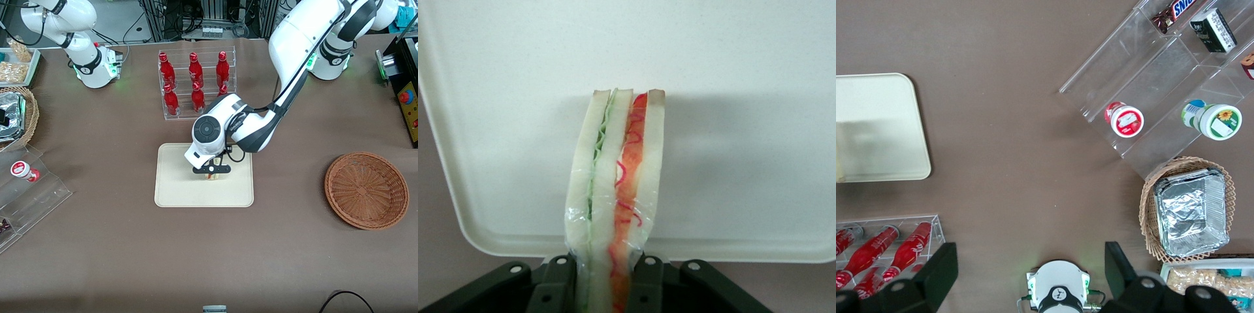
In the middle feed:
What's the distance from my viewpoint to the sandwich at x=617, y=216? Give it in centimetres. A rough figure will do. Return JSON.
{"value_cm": 12}

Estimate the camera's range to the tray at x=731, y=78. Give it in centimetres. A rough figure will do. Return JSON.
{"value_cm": 19}

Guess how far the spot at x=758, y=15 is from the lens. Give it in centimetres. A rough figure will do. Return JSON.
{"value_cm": 18}

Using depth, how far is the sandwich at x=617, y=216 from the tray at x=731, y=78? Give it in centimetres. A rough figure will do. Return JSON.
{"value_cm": 14}

